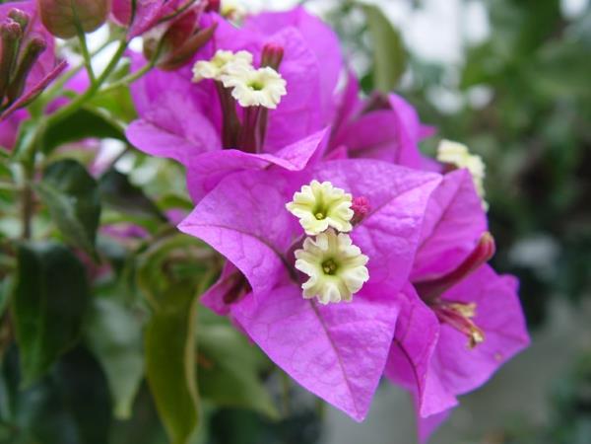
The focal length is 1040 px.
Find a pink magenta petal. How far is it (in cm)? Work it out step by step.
Position in the image: (324, 343)
Edges: (237, 304), (381, 369)
Span in the image = √((381 − 237)² + (369 − 304)²) = 158 px
Physical span ≈ 1.9 cm
Distance from the camera = focal length × physical span / span in the image = 1040 × 1.9 / 158 = 12.5 cm
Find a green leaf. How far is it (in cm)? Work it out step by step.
Position in the image: (47, 305)
Edges: (33, 381), (54, 243)
Span in the image = √((54 − 33)² + (381 − 243)²) = 140 px
Physical span ≈ 2.0 cm
Distance from the camera = focal length × physical span / span in the image = 1040 × 2.0 / 140 = 14.9 cm
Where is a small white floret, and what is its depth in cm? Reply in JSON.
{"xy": [332, 267], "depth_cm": 12.5}
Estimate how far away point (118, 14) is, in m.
0.136
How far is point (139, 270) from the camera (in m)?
0.158
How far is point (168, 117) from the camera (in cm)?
14.0
